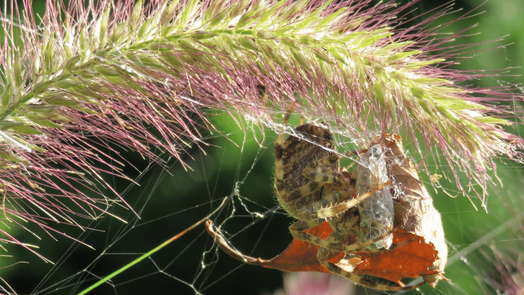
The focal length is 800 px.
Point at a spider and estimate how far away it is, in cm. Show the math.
Location: (335, 198)
Endpoints: (287, 134), (397, 289)
Span in pixels = √((397 − 287)² + (289 − 134)²) = 190 px
Real span ≈ 2.4 cm
Depth = focal length × real span ÷ span in pixels = 800 × 2.4 ÷ 190 = 10.1 cm
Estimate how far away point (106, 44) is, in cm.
9.4
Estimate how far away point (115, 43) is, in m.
0.094
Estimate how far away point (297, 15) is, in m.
0.097
